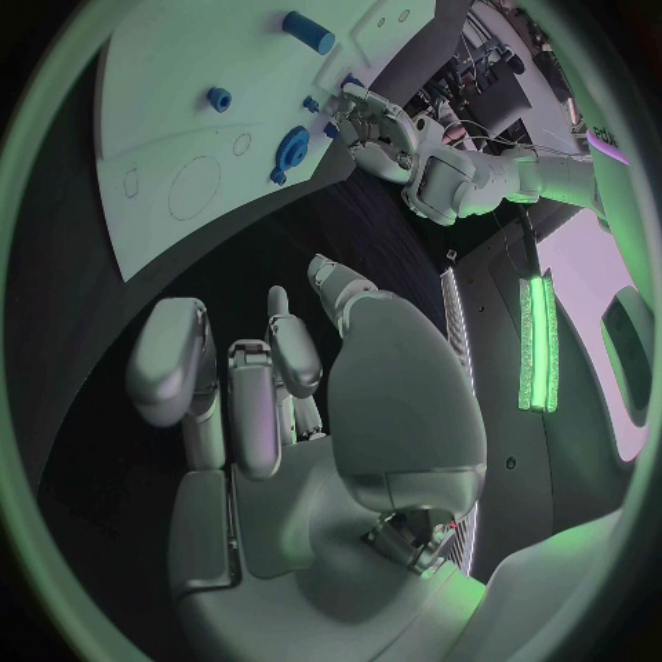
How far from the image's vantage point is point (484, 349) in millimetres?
1323

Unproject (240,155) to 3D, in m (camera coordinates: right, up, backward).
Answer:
(-0.097, 0.159, -0.160)

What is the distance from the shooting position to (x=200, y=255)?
25.1cm

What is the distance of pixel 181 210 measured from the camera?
0.463 feet

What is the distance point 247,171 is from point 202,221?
77mm

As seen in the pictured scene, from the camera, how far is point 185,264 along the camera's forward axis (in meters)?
0.221

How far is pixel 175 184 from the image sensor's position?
4.45 inches

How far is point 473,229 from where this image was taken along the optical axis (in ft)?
6.407

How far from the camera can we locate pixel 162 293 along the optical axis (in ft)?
0.651

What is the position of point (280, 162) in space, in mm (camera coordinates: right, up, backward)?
(-65, 194, -219)

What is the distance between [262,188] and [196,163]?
0.149 m

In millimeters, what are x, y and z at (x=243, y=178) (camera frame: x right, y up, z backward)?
(-108, 159, -197)

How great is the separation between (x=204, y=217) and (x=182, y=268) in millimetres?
82

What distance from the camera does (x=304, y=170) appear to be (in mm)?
329

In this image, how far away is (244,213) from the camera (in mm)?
283

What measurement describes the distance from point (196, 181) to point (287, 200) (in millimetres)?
302

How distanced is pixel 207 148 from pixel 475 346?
203.1 cm
